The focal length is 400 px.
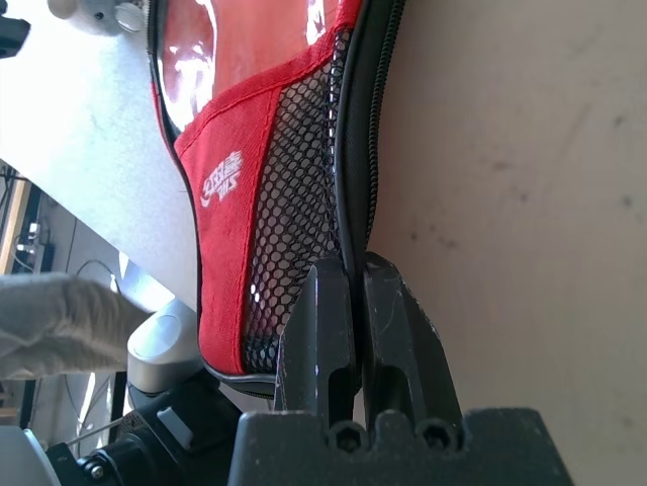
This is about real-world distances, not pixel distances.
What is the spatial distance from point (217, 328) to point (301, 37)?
119 millimetres

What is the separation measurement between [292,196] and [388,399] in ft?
0.25

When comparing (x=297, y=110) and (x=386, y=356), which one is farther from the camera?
(x=297, y=110)

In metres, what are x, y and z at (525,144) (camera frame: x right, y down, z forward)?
(0.065, -0.031, 0.125)

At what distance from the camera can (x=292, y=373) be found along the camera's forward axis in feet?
0.27

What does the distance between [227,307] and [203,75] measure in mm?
115

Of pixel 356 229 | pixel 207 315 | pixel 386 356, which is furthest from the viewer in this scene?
pixel 207 315

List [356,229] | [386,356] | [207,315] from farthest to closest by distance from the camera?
[207,315] > [356,229] > [386,356]

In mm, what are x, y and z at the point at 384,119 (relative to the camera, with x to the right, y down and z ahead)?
(26, -49, 158)

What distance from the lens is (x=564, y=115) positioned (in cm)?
11.9

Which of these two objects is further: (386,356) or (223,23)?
(223,23)

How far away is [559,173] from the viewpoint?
117 mm

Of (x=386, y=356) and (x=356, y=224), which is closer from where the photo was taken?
(x=386, y=356)

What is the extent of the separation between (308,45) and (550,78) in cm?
8.6

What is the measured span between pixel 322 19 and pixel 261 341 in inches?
4.87

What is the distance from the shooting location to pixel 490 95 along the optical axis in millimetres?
134

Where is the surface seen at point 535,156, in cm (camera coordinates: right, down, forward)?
(6.7, -2.7, 12.2)

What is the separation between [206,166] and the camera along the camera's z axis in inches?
6.60

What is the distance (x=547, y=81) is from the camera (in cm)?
12.3

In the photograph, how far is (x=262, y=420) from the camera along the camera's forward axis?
0.200 ft

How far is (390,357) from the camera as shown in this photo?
0.08 m

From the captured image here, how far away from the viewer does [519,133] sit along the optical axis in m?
0.13

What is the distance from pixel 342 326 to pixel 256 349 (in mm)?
62
